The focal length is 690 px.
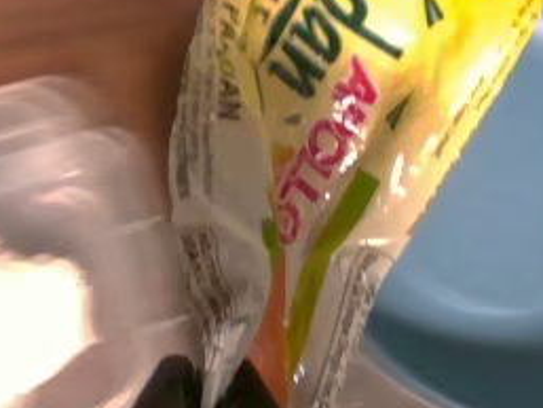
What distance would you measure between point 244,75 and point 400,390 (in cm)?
24.5

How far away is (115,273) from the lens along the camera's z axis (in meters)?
0.308

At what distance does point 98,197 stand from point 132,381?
83 mm

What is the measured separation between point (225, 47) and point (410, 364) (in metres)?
0.209

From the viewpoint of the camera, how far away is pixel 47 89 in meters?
0.321

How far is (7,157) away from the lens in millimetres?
312

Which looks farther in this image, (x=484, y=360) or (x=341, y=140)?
(x=484, y=360)

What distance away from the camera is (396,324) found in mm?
303

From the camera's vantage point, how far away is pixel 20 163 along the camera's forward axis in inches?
12.29

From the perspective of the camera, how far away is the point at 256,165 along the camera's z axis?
91 millimetres

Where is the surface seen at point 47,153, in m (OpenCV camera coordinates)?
(-0.106, -0.024, 0.313)

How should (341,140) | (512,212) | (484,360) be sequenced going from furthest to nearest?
(512,212) → (484,360) → (341,140)

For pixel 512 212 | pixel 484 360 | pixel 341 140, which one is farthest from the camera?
pixel 512 212

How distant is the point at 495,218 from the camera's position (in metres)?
0.322

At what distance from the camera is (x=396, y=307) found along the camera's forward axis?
311 mm

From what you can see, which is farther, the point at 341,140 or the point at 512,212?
the point at 512,212

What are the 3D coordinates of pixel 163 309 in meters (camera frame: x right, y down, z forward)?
(-0.049, 0.047, 0.307)

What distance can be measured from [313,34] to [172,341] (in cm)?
23.8

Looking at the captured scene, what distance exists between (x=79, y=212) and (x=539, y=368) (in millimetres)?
207

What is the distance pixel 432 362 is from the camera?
28.8 centimetres

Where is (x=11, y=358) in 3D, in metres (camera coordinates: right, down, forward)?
(-0.104, 0.062, 0.271)

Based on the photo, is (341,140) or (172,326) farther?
(172,326)
